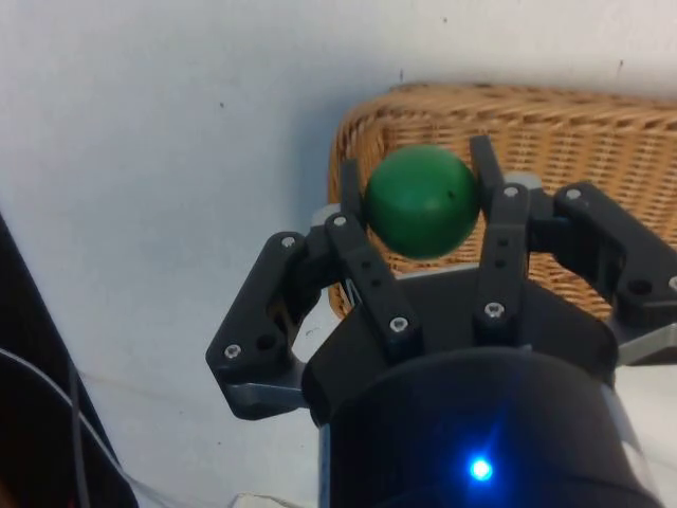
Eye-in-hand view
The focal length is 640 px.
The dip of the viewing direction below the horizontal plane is 47 degrees.
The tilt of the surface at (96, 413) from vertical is 90 degrees.
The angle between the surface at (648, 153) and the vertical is 89 degrees.
